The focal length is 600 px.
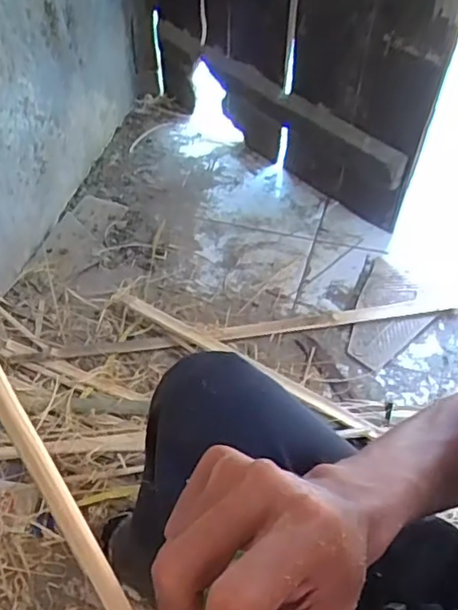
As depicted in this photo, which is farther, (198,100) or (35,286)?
(198,100)

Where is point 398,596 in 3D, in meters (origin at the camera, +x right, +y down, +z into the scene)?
(0.142, 0.248, 0.500)

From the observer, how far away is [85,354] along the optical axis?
1.197 metres

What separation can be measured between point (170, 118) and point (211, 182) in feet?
1.108

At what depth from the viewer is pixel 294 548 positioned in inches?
8.32

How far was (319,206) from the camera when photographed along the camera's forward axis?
154.4cm

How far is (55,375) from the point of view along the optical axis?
3.789 ft

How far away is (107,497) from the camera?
0.984 m

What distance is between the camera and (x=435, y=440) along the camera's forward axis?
0.418 metres

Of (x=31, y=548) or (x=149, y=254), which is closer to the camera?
(x=31, y=548)

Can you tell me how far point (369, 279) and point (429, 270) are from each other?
134 mm

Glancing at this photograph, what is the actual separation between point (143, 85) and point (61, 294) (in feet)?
2.847

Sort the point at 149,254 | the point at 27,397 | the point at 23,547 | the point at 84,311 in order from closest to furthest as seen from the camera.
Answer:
1. the point at 23,547
2. the point at 27,397
3. the point at 84,311
4. the point at 149,254

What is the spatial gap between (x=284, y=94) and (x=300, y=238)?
348 mm

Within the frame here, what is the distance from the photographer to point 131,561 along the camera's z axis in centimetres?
86.8

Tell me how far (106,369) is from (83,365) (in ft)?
0.169

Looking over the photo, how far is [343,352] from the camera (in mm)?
1254

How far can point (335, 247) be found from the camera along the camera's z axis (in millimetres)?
1453

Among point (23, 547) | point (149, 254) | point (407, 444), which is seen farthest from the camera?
point (149, 254)

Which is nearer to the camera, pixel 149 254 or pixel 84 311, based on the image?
pixel 84 311

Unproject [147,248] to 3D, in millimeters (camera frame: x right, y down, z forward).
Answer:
(-200, -128, 1446)

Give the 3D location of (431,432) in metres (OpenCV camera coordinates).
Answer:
(0.138, 0.091, 0.429)

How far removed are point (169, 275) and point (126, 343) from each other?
0.221m
